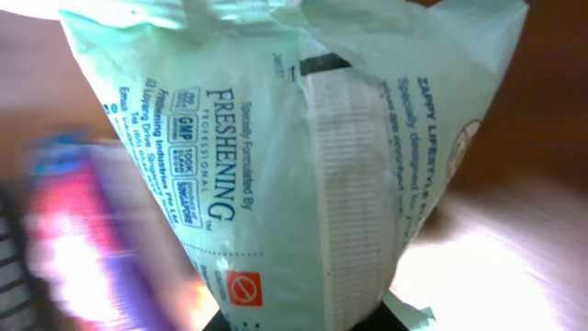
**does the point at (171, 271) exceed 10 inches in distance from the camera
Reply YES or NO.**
NO

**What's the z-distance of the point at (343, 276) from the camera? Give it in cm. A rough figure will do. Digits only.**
7

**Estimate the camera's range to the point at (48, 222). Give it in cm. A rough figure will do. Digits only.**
17

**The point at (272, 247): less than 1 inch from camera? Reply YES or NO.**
NO

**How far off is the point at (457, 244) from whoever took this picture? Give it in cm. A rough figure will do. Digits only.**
11

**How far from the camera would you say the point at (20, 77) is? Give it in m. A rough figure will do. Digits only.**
0.32

